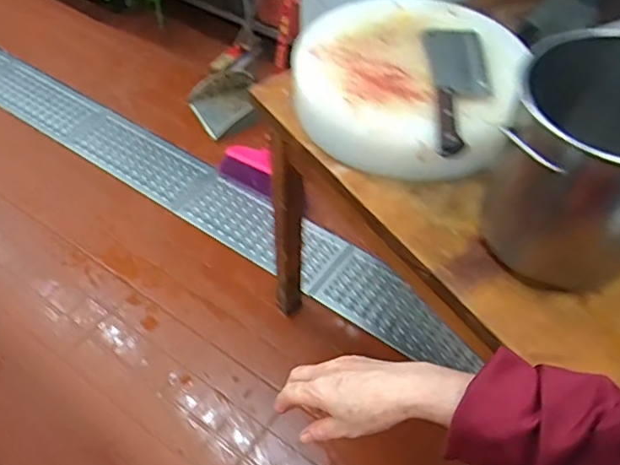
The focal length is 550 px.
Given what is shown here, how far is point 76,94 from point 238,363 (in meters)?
1.196

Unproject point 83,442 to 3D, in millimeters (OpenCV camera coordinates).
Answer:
(-563, 523, 1310)

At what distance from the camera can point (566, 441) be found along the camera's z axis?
15.50 inches

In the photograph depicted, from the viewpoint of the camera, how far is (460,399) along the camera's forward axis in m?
0.427

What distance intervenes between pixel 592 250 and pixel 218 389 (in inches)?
37.93

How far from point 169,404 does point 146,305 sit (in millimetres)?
300

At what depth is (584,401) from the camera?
1.346 ft

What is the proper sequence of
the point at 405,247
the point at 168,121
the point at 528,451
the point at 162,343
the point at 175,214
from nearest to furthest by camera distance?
the point at 528,451 → the point at 405,247 → the point at 162,343 → the point at 175,214 → the point at 168,121

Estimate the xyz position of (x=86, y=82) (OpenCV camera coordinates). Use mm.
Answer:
(-804, -536, 1984)

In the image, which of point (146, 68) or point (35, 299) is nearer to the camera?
point (35, 299)

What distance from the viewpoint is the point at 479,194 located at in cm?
82.5

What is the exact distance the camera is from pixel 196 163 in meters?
1.818

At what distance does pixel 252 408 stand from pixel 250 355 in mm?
144

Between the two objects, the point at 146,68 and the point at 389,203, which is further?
the point at 146,68

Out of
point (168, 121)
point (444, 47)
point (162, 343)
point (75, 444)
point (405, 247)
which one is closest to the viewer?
point (405, 247)

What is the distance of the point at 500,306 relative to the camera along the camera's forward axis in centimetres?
73.2

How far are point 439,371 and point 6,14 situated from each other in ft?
7.787

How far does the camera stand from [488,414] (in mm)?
410

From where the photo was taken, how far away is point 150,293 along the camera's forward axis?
153.6cm

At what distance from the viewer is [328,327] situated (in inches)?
58.90

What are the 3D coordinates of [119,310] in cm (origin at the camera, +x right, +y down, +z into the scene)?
(-54.3, 22.2, 152.9)

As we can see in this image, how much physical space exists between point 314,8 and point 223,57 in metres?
0.601
